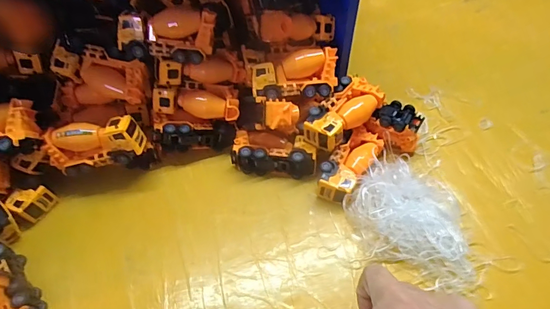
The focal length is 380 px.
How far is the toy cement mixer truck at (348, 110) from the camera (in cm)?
47.1
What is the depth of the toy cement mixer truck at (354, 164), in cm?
46.7
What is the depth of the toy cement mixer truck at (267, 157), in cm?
48.0
